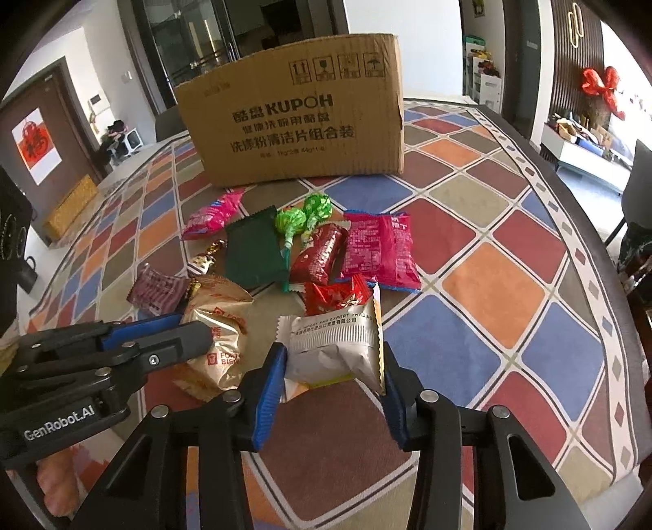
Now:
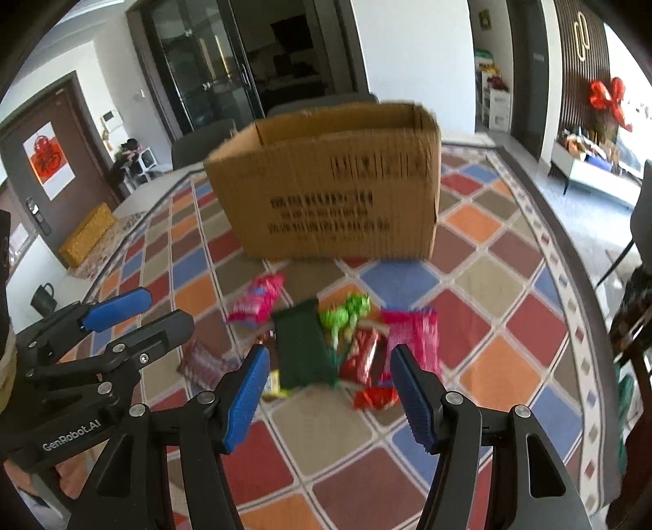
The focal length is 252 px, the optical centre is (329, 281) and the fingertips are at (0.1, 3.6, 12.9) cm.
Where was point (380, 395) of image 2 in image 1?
[337, 291]
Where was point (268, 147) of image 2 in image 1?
[232, 62]
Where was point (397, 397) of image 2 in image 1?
[357, 296]
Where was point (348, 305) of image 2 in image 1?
[306, 206]
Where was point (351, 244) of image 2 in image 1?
[315, 158]
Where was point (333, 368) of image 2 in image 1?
[284, 270]
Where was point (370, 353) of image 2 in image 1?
[327, 247]
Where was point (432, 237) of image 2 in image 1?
[400, 144]
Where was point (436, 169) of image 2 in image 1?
[394, 70]
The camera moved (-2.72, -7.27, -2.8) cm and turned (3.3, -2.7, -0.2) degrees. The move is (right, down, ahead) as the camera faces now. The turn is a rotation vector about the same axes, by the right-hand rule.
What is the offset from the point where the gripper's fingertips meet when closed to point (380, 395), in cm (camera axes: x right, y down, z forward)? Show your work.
Match in image 1: (337, 291)
Lens distortion: too large to triangulate
Depth by eye ≈ 17.4 cm
Right of the camera ≈ 3.9 cm
Down from the camera ≈ 8.7 cm
Offset = (right, down, depth) - fingertips = (3.9, 8.7, 17.4) - (0.1, 3.6, 12.9) = (3.8, 5.1, 4.5) cm
Would the fingertips close on that exact spot? no
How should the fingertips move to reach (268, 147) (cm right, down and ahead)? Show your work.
Match in image 1: (232, 62)
Lens distortion: too large to triangulate
Depth by eye ≈ 19.3 cm
Right of the camera ≈ -5.4 cm
Down from the camera ≈ -11.7 cm
Offset = (right, down, depth) - fingertips = (-5.4, -11.7, 19.3) - (0.1, 3.6, 12.9) = (-5.5, -15.3, 6.4) cm
Would the fingertips close on that exact spot? no
